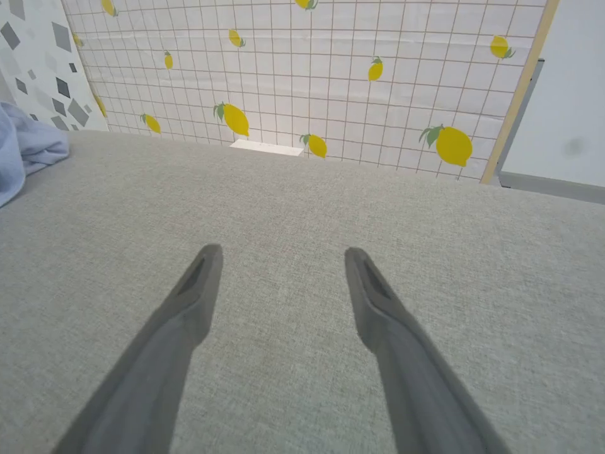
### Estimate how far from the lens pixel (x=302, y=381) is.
Roughly 139 mm from the viewpoint.

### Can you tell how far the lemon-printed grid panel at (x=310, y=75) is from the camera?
Roughly 711 mm from the viewpoint.

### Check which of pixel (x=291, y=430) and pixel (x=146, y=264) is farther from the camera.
Pixel (x=146, y=264) sits farther back.

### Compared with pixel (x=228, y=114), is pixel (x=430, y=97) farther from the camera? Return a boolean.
False

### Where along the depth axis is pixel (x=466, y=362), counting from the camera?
Pixel (x=466, y=362) sits about 151 mm away.

